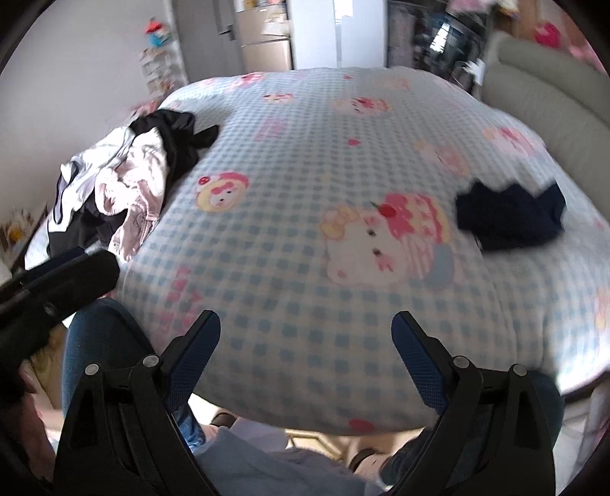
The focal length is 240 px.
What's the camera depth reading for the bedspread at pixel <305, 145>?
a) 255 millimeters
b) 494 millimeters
b) 494 millimeters

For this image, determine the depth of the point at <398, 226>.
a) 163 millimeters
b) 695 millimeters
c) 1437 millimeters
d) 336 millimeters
d) 336 millimeters

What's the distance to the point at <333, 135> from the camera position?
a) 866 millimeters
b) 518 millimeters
b) 518 millimeters

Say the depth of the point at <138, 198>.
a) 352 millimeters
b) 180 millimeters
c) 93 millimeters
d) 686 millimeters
a) 352 millimeters

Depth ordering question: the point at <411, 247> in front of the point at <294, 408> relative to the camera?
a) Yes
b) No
b) No

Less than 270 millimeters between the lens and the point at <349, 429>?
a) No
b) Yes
b) Yes

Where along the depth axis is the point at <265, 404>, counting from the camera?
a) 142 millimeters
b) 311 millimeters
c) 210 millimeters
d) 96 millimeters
c) 210 millimeters

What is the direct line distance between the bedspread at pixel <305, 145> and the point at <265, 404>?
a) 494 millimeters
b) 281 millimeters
a) 494 millimeters

